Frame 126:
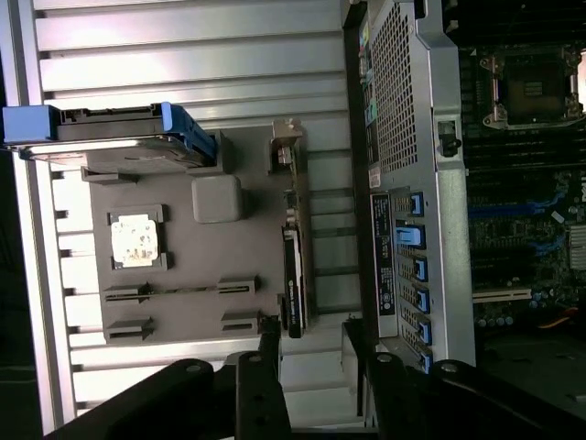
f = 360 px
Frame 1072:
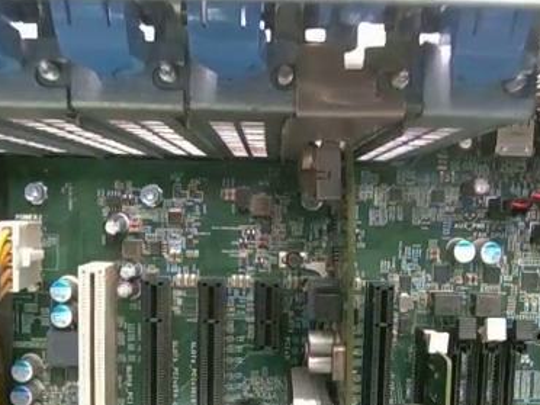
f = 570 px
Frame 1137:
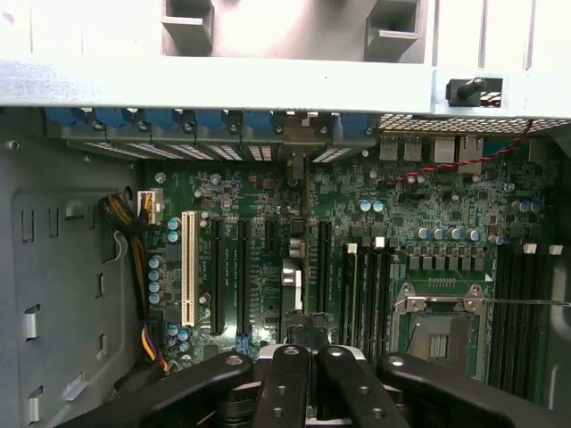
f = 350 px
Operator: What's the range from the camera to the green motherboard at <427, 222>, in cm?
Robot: 27.5
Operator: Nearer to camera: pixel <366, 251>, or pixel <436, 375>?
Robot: pixel <436, 375>
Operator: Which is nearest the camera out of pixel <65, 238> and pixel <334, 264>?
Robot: pixel <65, 238>
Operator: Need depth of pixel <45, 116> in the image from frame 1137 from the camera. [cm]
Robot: 15.4
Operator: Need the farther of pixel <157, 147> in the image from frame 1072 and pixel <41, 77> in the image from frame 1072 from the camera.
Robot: pixel <157, 147> in the image from frame 1072
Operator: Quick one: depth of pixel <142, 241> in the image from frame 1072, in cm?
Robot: 21.1
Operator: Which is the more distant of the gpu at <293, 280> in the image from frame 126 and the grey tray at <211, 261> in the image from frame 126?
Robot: grey tray
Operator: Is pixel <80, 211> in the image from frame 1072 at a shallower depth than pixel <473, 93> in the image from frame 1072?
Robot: no
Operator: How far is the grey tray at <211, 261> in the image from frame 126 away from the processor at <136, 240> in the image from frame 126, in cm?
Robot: 7.3
